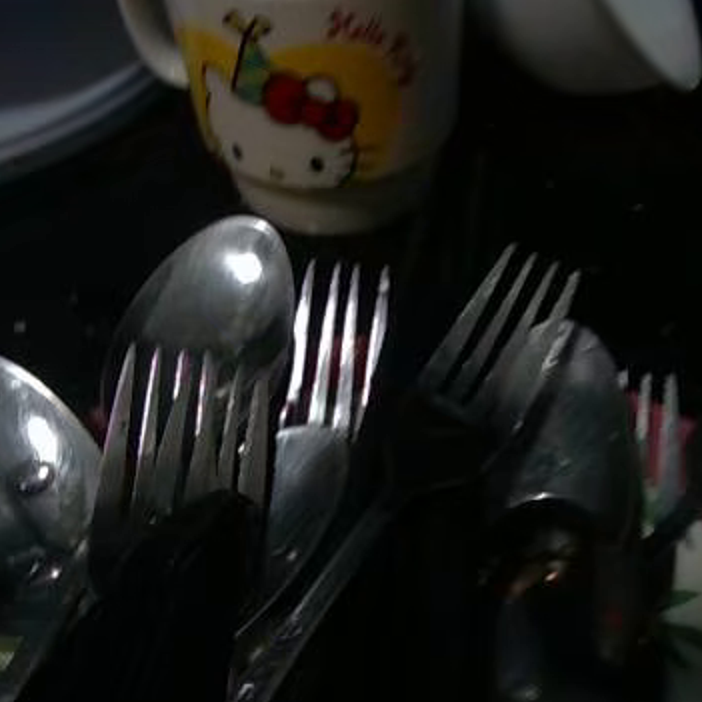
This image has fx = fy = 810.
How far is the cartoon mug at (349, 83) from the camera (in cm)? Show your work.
Physical span ≈ 7.4 cm
Edge pixels: (189, 83), (457, 83)
Apparent span = 457 - 189 = 268 px
Distance = focal length · physical span / apparent span = 810 · 7.4 / 268 = 22.4 cm
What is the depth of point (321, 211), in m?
0.24
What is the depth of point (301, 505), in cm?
16.7
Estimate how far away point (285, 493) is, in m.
0.17
